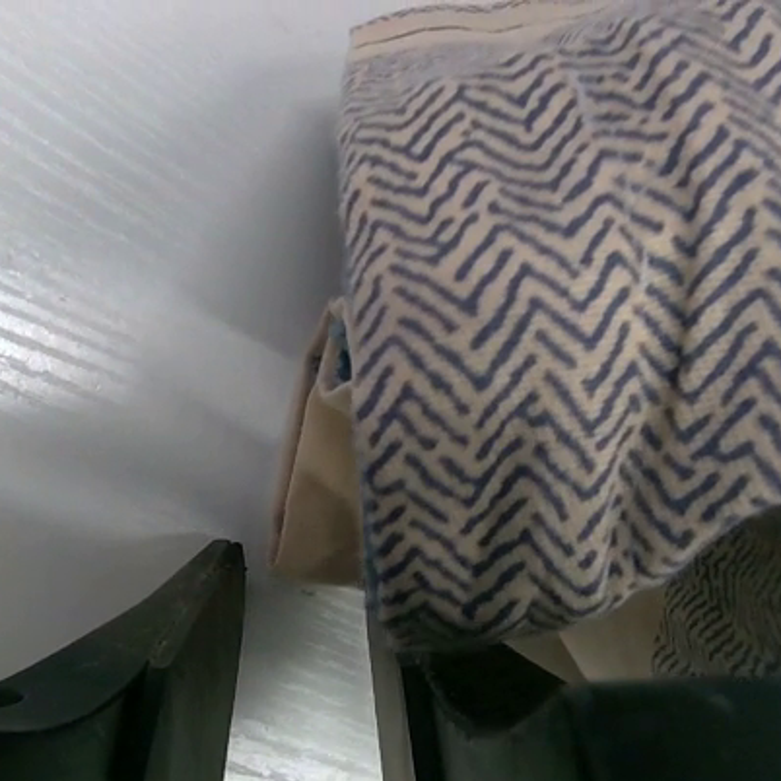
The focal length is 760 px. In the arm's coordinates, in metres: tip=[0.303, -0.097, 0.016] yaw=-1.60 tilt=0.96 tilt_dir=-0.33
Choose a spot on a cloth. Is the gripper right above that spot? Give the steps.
Cloth: at (649, 228)
Spot straight below the gripper: (304, 560)
Gap right in the picture ≈ -0.010 m (measured parallel to the ground, though from here the point appears right of the landing spot)
Gap up in the picture ≈ 0.034 m
Picture right, in the arm's axes = (cos(yaw), sin(yaw)) = (cos(-1.60), sin(-1.60)) = (-0.029, -1.000)
Picture up, in the arm's axes = (-sin(yaw), cos(yaw)) = (1.000, -0.029)
Move = gap right · picture right + gap up · picture up = -0.010 · (-0.029, -1.000) + 0.034 · (1.000, -0.029) = (0.034, 0.009) m
New position = tip + move = (0.303, -0.097) + (0.034, 0.009) = (0.337, -0.088) m
Distance to move = √(0.034² + 0.009²) = 0.035 m
Lined up (within 0.02 m)? 0.035 ≥ 0.02, so no
